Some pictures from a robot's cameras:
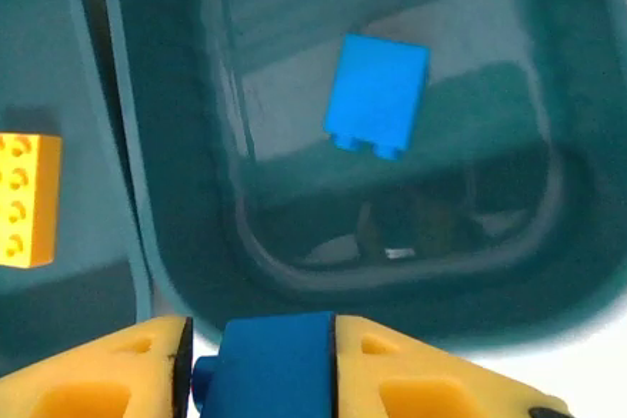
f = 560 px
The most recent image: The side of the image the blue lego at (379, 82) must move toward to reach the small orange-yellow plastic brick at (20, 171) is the left.
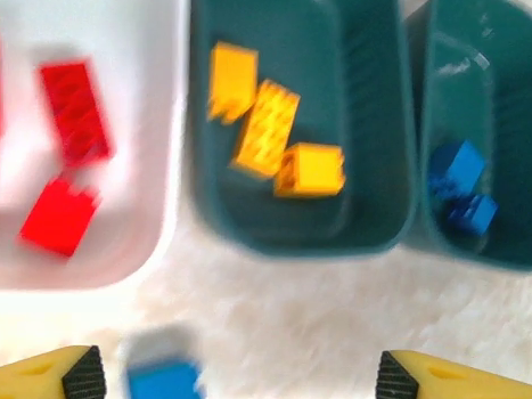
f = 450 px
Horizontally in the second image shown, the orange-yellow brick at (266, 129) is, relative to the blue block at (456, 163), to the left.
